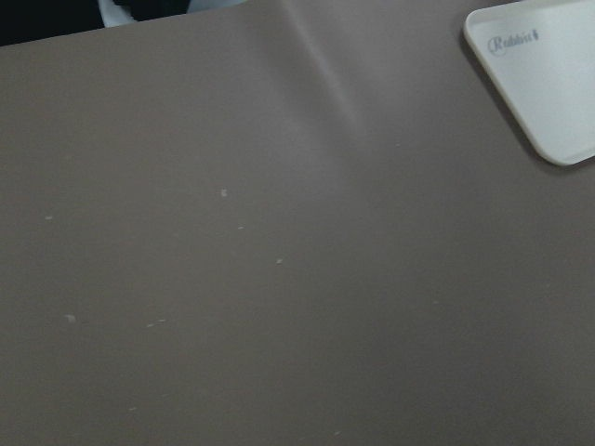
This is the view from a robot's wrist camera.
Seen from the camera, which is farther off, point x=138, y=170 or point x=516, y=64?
point x=516, y=64
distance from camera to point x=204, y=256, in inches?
around 14.8 in
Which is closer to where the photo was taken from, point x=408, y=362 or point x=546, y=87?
point x=408, y=362
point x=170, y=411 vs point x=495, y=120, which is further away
point x=495, y=120
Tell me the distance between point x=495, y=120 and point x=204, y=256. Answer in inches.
around 14.2 in
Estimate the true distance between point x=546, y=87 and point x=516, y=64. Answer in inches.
around 1.8 in
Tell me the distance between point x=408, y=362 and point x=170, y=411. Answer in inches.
around 8.0 in
